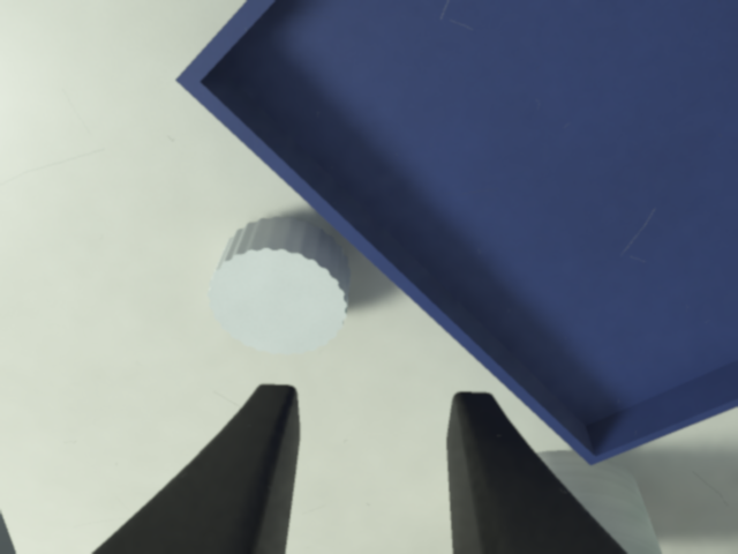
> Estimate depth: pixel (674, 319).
around 20.0cm
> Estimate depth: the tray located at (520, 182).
around 17.0cm
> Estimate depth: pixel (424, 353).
around 22.0cm
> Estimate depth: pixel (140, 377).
around 23.6cm
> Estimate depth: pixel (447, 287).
around 19.6cm
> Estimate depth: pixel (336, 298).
around 18.1cm
